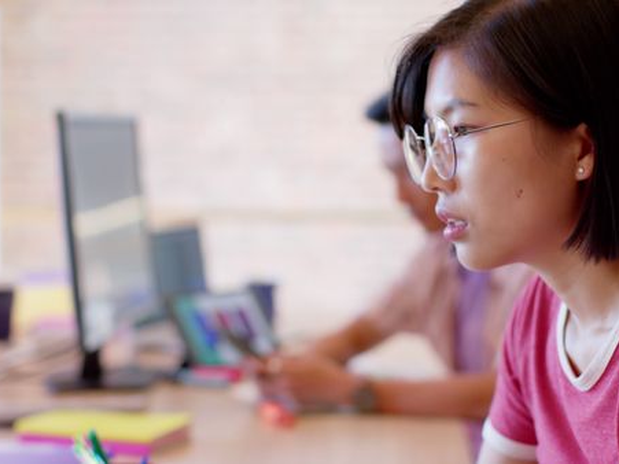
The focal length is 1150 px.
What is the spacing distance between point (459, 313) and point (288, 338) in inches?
27.0

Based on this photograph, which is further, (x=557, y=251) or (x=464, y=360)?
(x=464, y=360)

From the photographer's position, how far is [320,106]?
516cm

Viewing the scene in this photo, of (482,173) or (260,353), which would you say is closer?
(482,173)

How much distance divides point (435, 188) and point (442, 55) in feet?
0.45

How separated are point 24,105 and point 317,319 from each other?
237 centimetres

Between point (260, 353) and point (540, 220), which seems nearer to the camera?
point (540, 220)

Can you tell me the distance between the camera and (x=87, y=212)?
2.20 m

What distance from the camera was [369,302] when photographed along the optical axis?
8.64 feet

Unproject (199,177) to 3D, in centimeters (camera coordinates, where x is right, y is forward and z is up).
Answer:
(-50, 525, 25)

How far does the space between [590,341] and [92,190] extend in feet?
4.24

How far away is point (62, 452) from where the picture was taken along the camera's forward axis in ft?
5.37

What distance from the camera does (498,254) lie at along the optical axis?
1142mm

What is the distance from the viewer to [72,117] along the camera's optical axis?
2.16 metres

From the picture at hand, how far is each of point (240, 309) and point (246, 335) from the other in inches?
3.4

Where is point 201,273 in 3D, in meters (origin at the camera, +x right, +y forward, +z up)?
(-0.29, 3.07, -0.11)

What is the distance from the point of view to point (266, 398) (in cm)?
217

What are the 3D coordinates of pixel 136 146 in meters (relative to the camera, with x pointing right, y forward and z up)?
(-0.39, 2.62, 0.19)

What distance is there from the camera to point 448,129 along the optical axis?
3.75 ft

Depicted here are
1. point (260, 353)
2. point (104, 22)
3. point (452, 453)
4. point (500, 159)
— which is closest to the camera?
point (500, 159)

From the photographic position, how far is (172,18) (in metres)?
5.17

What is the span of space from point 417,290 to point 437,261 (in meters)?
0.09

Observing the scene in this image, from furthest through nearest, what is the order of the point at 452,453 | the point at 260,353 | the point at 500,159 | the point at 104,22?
the point at 104,22, the point at 260,353, the point at 452,453, the point at 500,159
